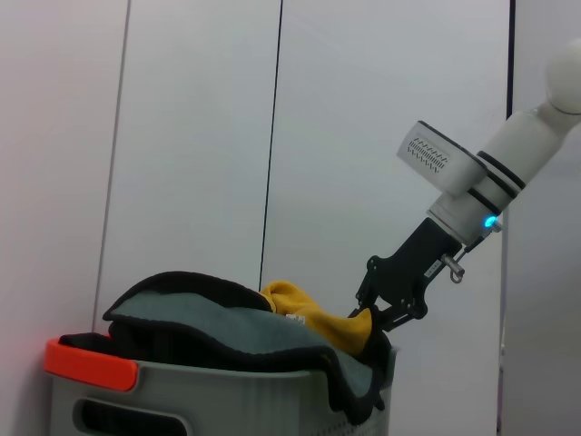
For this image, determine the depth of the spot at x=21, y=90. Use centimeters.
46.9 cm.
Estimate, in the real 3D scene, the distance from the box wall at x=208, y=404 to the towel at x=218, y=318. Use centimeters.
11.0 cm.
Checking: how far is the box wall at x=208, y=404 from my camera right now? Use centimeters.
40.0 cm.
